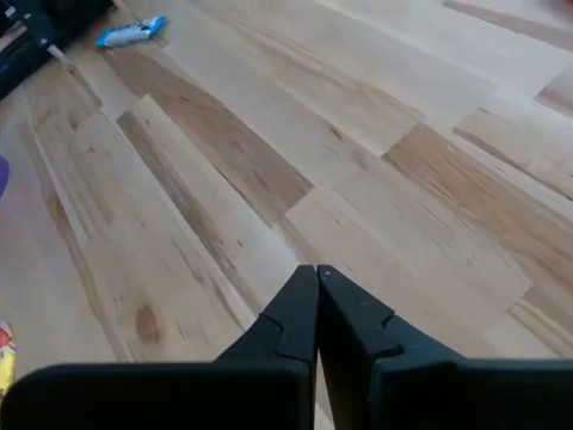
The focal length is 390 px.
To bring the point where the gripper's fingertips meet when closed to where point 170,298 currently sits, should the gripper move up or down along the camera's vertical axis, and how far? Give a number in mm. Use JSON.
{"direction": "down", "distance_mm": 40}

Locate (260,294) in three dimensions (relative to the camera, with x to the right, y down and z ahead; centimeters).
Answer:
(-1.7, 5.1, 25.0)

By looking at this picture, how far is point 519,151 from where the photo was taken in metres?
0.233

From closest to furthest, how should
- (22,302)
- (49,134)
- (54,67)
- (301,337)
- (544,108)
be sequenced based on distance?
1. (301,337)
2. (544,108)
3. (22,302)
4. (49,134)
5. (54,67)

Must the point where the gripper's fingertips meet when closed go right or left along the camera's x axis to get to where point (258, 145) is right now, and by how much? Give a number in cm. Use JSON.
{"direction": "left", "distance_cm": 3.2}

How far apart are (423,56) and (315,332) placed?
280mm

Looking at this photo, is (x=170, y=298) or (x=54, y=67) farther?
(x=54, y=67)

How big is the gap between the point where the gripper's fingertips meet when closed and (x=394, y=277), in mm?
129

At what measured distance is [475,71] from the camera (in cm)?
27.0

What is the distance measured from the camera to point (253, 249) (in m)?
0.267

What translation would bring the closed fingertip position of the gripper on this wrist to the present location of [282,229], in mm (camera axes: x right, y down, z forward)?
(-13, -8, 157)

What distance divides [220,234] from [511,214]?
18.7cm

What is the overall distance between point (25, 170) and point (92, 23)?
237mm

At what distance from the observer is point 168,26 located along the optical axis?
446mm

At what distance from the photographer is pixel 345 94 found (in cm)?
30.2

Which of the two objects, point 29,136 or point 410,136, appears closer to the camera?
point 410,136

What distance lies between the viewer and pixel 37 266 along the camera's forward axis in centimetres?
33.7

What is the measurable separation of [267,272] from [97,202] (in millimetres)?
191

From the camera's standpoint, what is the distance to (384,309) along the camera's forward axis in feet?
0.254

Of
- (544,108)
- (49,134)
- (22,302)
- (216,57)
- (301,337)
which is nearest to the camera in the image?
(301,337)

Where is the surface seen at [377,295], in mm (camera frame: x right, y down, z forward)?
(53, 47, 224)

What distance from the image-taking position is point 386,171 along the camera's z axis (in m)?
0.259

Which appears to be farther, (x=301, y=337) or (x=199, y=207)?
(x=199, y=207)

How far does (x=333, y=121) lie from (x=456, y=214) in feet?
0.381

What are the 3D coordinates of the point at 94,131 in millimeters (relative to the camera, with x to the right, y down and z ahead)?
(-201, -87, 402)

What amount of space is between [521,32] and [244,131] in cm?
21.5

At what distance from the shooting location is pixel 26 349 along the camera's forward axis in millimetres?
299
